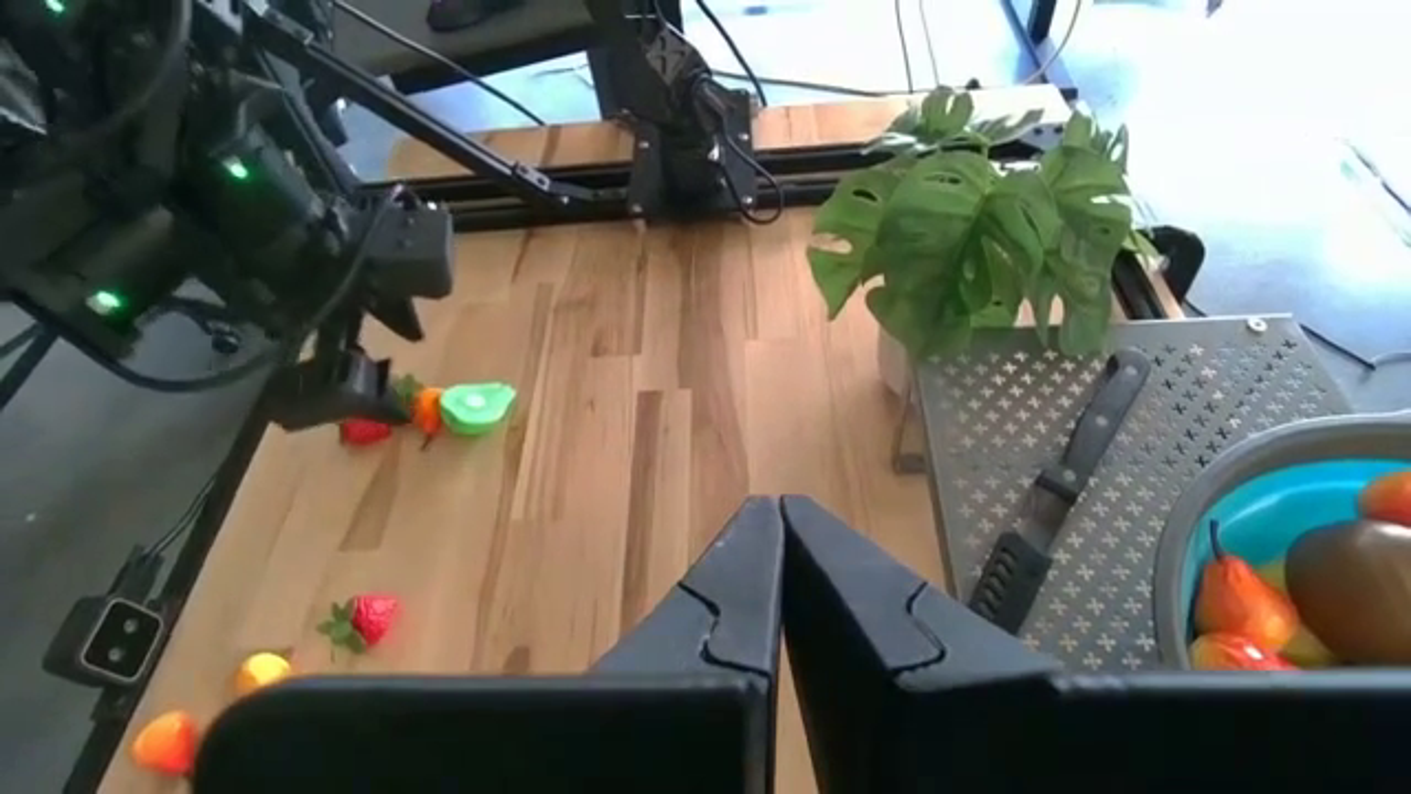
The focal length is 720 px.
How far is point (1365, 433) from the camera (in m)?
0.267
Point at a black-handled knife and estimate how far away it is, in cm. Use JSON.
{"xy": [1017, 565], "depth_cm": 32.1}
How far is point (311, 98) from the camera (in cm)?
63.5
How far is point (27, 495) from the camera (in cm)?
159.6
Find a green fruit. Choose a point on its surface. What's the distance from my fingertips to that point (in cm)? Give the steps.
Where the fingertips would meet: pixel (787, 517), depth: about 10.9 cm
Green fruit: pixel (477, 404), depth: about 55.8 cm
Forward = object depth - fingertip depth = 55.8 - 10.9 = 44.9 cm
Right of the fingertips: about -19.9 cm
Down from the fingertips: about -1.1 cm
Total distance = sqrt(forward^2 + right^2 + down^2) = sqrt(44.9^2 + (-19.9)^2 + (-1.1)^2) = 49.1 cm
